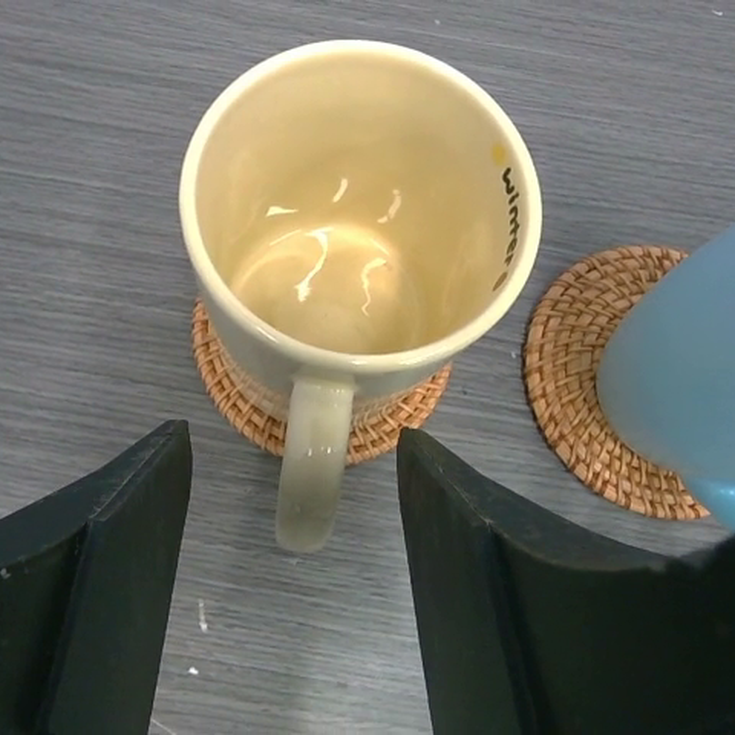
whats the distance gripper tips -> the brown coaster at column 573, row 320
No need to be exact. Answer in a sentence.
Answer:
The straight-line distance between the gripper tips and the brown coaster at column 573, row 320 is 14 cm.
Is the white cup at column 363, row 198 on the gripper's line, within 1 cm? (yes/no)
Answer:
no
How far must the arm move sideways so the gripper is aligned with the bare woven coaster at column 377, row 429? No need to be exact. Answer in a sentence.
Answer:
Measured sideways from the fingers, the position of the bare woven coaster at column 377, row 429 is 3 cm to the right.
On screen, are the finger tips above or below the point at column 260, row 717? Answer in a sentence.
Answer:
In the photo, the finger tips are above the point at column 260, row 717.
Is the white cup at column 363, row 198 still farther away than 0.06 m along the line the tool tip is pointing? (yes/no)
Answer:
yes
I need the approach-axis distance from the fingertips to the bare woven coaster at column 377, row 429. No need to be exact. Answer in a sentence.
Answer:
Only counting the approach direction, the bare woven coaster at column 377, row 429 is forward of the fingertip plane by 4 cm.
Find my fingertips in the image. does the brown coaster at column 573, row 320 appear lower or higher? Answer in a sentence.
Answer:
The brown coaster at column 573, row 320 is higher in the image.
